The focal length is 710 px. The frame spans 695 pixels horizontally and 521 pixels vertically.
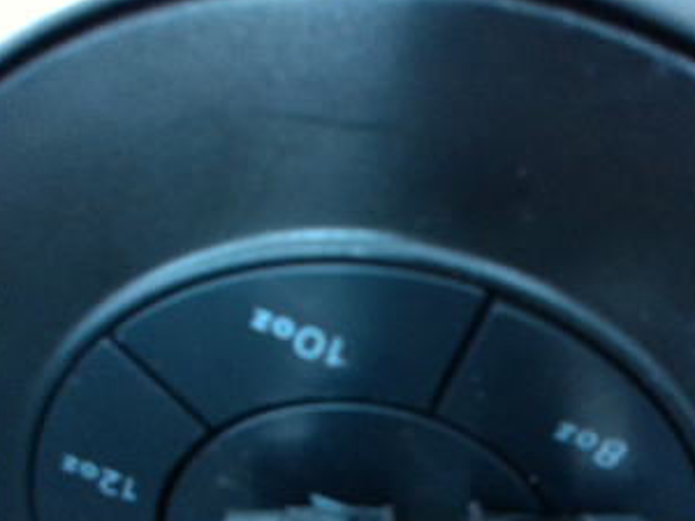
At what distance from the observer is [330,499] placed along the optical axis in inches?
2.61

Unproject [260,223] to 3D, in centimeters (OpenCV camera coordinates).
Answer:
(-0.7, -0.3, 5.6)

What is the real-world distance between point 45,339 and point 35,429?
1.0 centimetres

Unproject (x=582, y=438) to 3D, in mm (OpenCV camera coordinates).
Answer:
(20, 15, 60)

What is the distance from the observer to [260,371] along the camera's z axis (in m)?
0.06

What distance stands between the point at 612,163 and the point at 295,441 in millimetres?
36

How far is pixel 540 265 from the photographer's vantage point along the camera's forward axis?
0.179 ft

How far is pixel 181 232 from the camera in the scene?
58mm

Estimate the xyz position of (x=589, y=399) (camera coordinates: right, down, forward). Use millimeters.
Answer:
(20, 11, 58)

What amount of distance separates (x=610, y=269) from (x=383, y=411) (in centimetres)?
2.2

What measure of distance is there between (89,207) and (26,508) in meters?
0.04

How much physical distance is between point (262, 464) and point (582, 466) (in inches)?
1.12

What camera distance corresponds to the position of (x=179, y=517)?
0.230 feet

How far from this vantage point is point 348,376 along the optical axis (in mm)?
61

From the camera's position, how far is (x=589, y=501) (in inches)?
2.46

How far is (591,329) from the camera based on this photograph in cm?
5.6

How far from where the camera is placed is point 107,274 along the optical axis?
0.198ft
